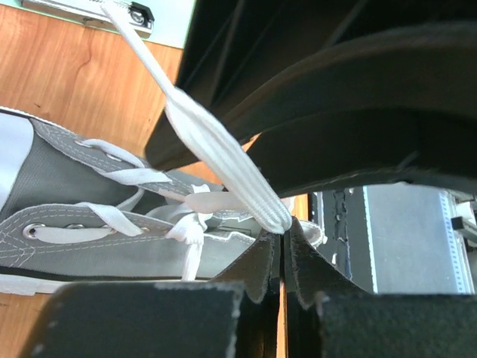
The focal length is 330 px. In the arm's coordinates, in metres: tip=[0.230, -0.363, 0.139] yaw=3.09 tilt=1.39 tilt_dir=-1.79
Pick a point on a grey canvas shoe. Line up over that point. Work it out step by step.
Grey canvas shoe: at (74, 215)
Where the gripper would land: (282, 220)
Offset right in the picture ≈ -0.068 m
Offset up in the picture ≈ 0.005 m
Picture right, in the arm's axes = (cos(yaw), sin(yaw)) = (cos(3.09), sin(3.09)) = (-0.999, 0.052)
Picture up, in the arm's axes = (-sin(yaw), cos(yaw)) = (-0.052, -0.999)
Move = offset right × picture right + offset up × picture up = -0.068 × (-0.999, 0.052) + 0.005 × (-0.052, -0.999) = (0.068, -0.009) m
New position = tip + move = (0.230, -0.363) + (0.068, -0.009) = (0.298, -0.372) m
Distance to move = √(0.068² + (-0.009)²) = 0.069 m
Lined up to begin with (within 0.02 m)? 0.069 ≥ 0.02, so no
